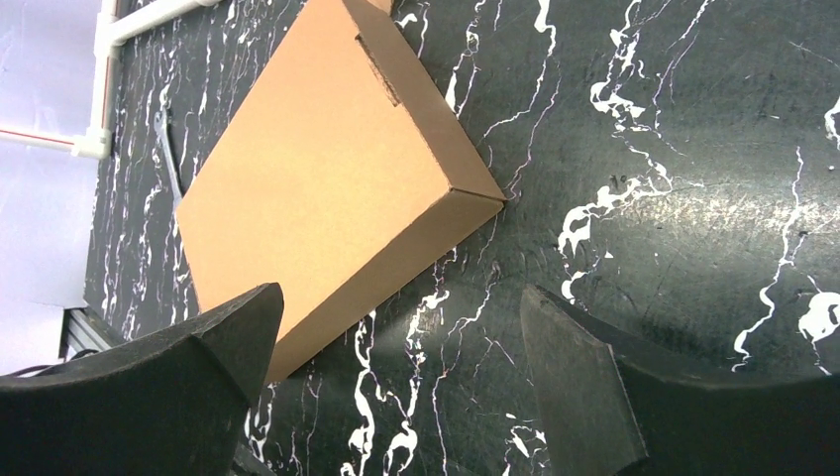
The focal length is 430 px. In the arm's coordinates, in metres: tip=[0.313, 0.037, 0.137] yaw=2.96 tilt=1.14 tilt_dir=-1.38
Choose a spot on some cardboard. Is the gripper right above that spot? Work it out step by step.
Cardboard: pixel (342, 188)
Spot straight below the gripper: (538, 294)
Error right in the picture ~ -0.094 m
Error up in the picture ~ 0.064 m
Picture right, in the arm's axes = (cos(yaw), sin(yaw)) = (cos(2.96), sin(2.96)) = (-0.984, 0.181)
Picture up, in the arm's axes = (-sin(yaw), cos(yaw)) = (-0.181, -0.984)
Move = error right * picture right + error up * picture up = -0.094 * (-0.984, 0.181) + 0.064 * (-0.181, -0.984) = (0.081, -0.080) m
Target = tip + move = (0.313, 0.037) + (0.081, -0.080) = (0.394, -0.043) m
Distance to move = sqrt(0.081**2 + (-0.080)**2) = 0.114 m
Lined up (within 0.02 m)? 0.114 >= 0.02, so no
